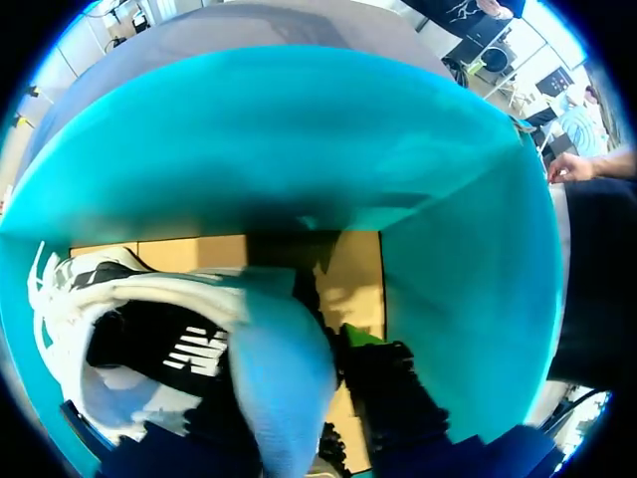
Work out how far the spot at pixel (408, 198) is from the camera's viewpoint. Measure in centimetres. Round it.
10
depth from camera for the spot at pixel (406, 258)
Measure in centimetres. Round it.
13
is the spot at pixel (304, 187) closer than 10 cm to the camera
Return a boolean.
True
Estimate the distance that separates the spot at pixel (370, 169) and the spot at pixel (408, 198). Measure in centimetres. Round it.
4
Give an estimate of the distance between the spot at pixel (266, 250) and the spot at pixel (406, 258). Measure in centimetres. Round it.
10
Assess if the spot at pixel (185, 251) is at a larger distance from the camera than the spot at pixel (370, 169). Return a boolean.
True
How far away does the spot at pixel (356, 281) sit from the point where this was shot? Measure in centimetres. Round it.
16
